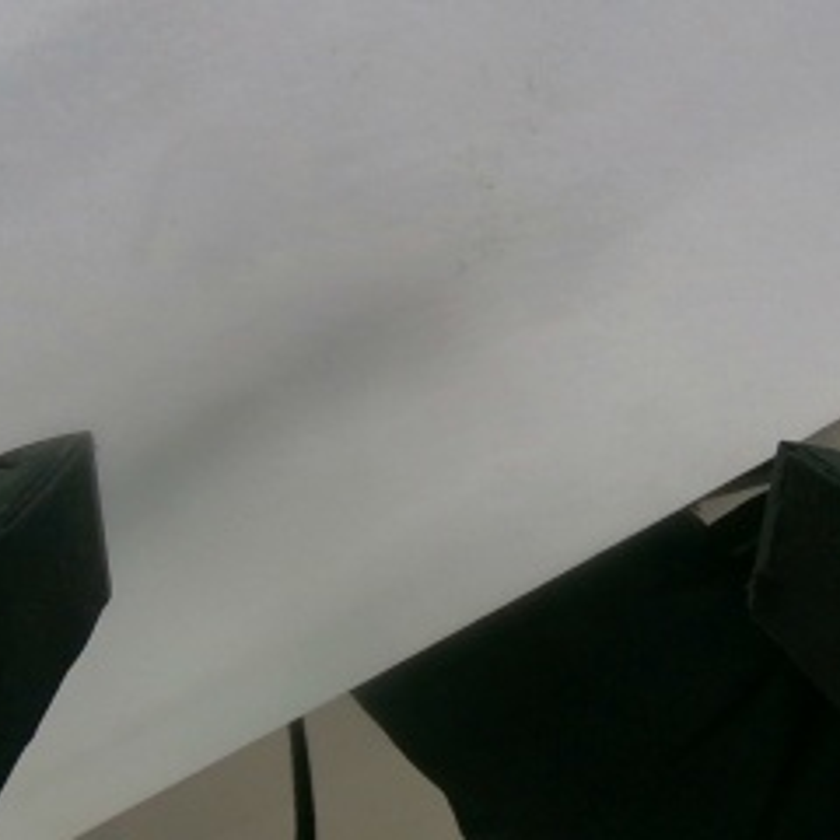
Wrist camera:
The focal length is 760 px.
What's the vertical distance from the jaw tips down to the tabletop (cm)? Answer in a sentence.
The tips are 5.5 centimeters up.
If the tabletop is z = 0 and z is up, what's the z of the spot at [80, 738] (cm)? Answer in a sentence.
Its height is 0.0 centimeters.
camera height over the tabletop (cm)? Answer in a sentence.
The camera is at 15.9 centimeters.
